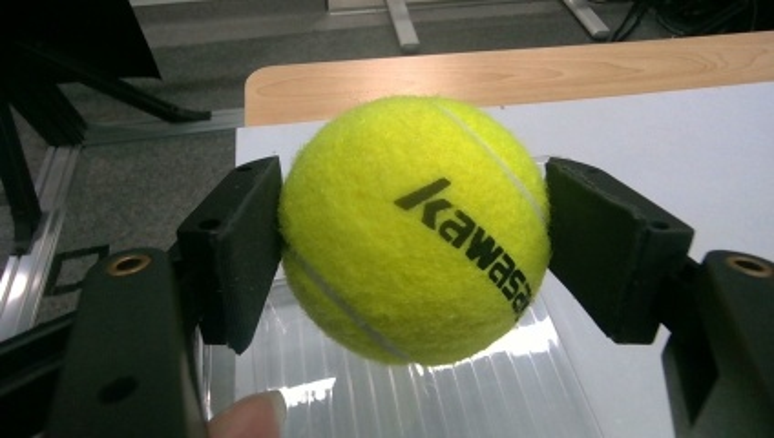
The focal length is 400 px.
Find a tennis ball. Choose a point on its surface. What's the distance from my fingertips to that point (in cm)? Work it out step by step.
Where the fingertips would meet: pixel (404, 202), depth ≈ 10.8 cm
Tennis ball: pixel (415, 198), depth ≈ 6.7 cm
Forward = object depth - fingertip depth = 6.7 - 10.8 = -4.1 cm
Right of the fingertips ≈ 0.0 cm
Down from the fingertips ≈ 0.1 cm
Total distance = √(forward² + right² + down²) = √((-4.1)² + 0.0² + 0.1²) = 4.1 cm
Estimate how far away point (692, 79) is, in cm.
38.4
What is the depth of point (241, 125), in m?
1.23
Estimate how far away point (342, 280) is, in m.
0.07
